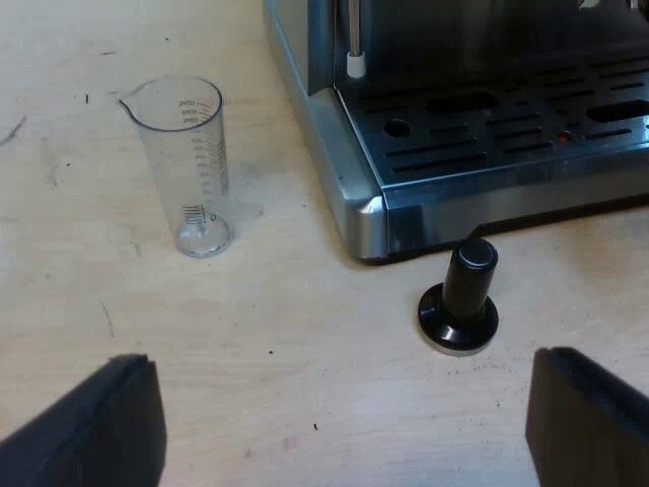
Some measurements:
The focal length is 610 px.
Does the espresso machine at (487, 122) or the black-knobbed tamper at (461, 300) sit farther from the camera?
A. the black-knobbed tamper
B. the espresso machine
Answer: B
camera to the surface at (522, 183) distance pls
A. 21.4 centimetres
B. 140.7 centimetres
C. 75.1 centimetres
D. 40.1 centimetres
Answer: D
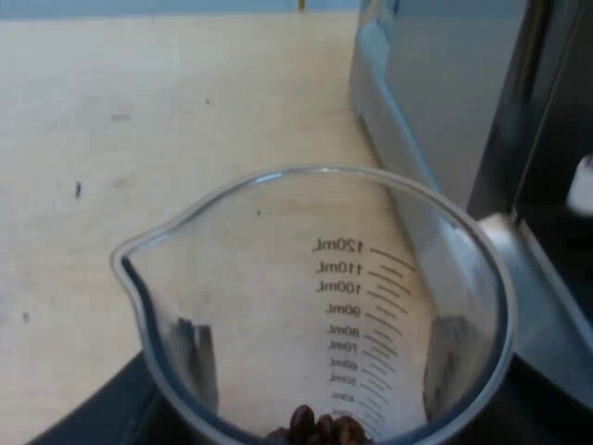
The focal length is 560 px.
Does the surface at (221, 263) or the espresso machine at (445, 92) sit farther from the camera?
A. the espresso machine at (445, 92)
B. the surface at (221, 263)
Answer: A
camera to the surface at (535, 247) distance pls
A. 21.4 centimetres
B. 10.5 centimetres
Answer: A
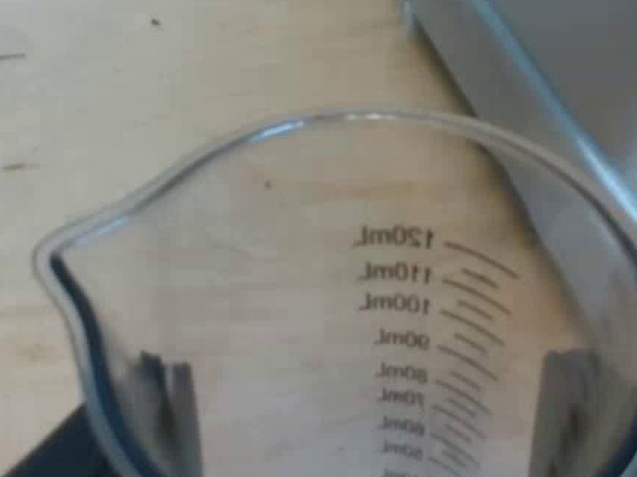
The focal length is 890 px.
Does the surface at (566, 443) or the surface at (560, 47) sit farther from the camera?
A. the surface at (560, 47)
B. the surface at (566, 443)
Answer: A
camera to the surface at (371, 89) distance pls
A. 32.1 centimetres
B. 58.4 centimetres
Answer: A
